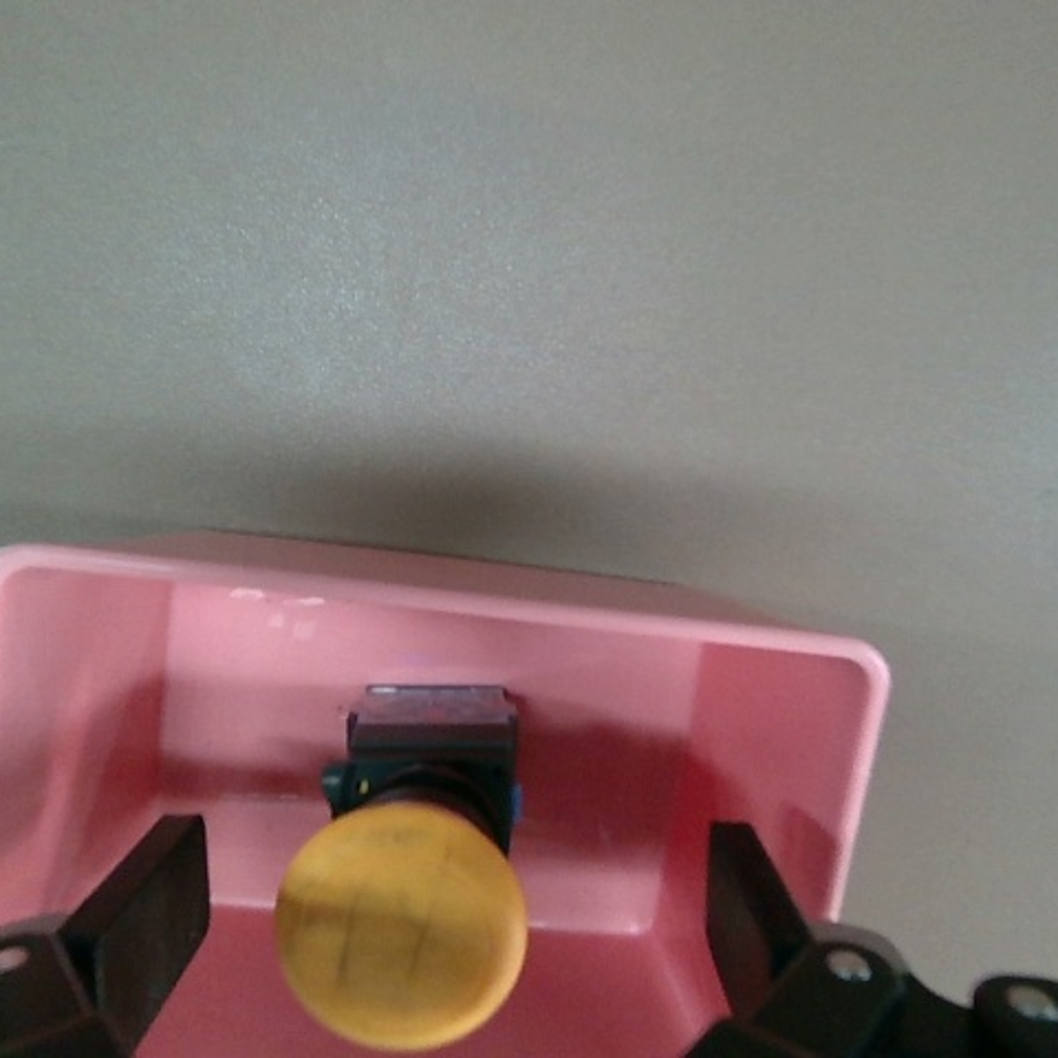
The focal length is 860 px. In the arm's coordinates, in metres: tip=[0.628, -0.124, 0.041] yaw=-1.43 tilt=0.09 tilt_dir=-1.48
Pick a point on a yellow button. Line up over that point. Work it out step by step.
Yellow button: pixel (400, 904)
Spot straight below the gripper: (465, 842)
Gap right in the picture ≈ -0.011 m
Gap up in the picture ≈ 0.010 m, ignoring height (the point only appears below the landing spot because of the viewpoint)
Picture right, in the arm's axes = (cos(yaw), sin(yaw)) = (cos(-1.43), sin(-1.43)) = (0.140, -0.990)
Picture up, in the arm's axes = (-sin(yaw), cos(yaw)) = (0.990, 0.140)
Move = gap right * picture right + gap up * picture up = -0.011 * (0.140, -0.990) + 0.010 * (0.990, 0.140) = (0.008, 0.012) m
Target = tip + move = (0.628, -0.124) + (0.008, 0.012) = (0.636, -0.112) m
Distance to move = sqrt(0.008^2 + 0.012^2) = 0.014 m
Lined up before moving (within 0.02 m)? 0.014 < 0.02, so yes
